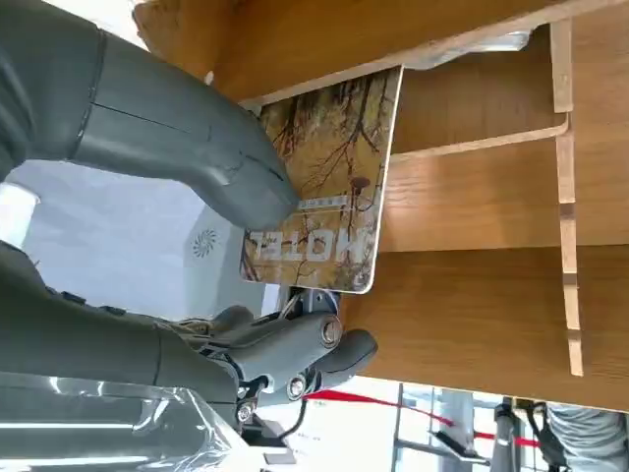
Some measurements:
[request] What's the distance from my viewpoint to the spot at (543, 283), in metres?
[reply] It's about 0.195 metres away.
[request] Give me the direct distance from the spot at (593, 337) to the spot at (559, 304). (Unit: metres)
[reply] Estimated: 0.018 metres.
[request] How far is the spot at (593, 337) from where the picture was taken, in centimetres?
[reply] 17.8 centimetres.
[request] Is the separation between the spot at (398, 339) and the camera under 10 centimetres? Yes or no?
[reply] No
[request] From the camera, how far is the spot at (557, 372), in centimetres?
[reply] 17.9 centimetres, roughly.
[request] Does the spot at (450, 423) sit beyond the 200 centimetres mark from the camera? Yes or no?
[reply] Yes
